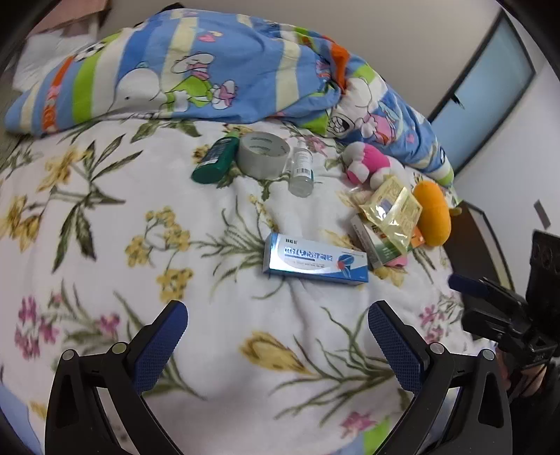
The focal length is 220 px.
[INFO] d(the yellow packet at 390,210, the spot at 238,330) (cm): 27
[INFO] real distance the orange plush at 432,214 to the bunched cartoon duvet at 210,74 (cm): 54
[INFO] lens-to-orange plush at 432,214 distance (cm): 33
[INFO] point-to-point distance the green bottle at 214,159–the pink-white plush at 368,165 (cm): 28
